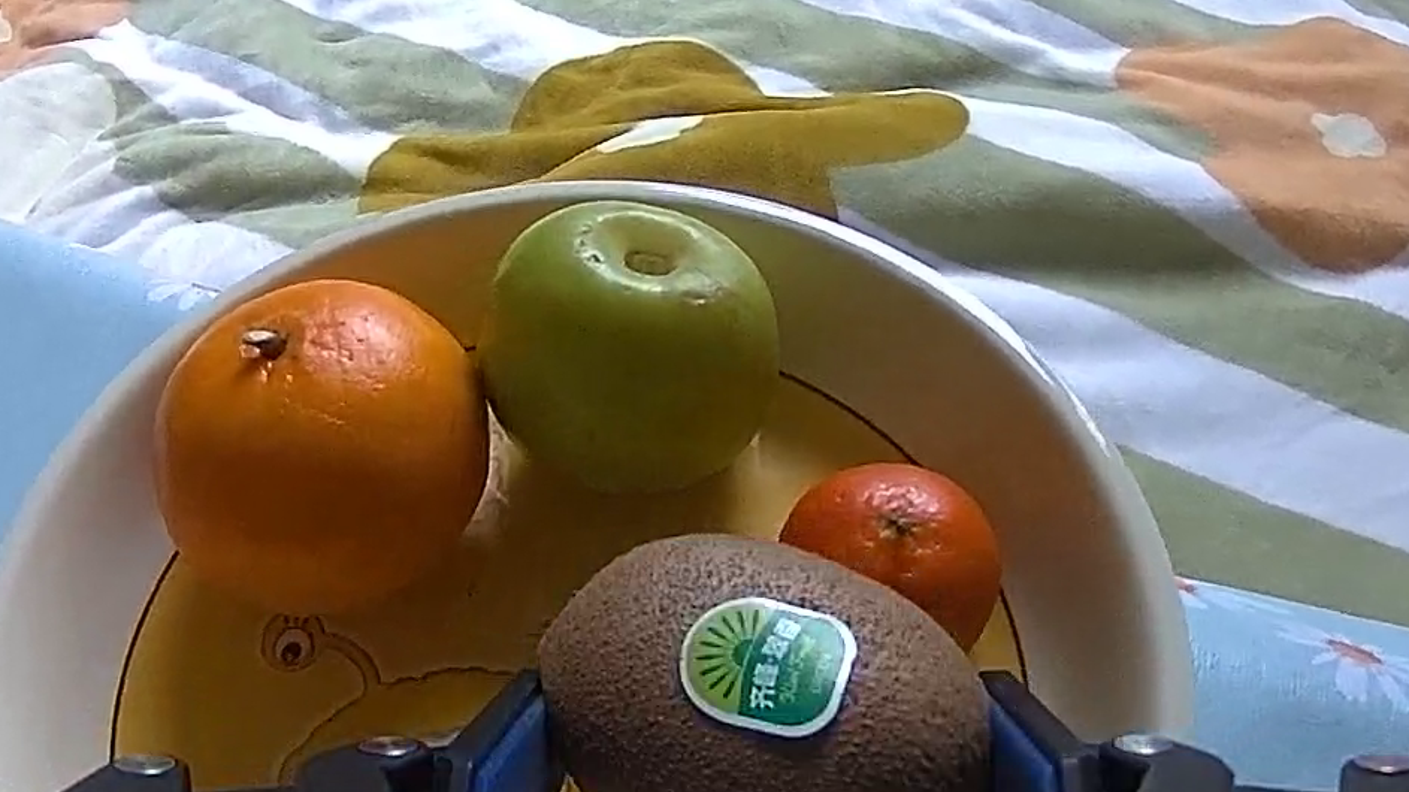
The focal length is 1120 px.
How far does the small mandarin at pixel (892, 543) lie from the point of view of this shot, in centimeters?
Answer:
17.0 cm
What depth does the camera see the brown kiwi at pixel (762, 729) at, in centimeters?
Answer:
11.4 cm
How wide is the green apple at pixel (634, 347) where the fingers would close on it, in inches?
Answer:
2.0 in
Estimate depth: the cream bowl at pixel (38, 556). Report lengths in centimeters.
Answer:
17.0 cm
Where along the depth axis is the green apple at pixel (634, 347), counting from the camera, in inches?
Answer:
7.0 in
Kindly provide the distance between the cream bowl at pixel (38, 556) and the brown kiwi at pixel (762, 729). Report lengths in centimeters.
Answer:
14.1 cm
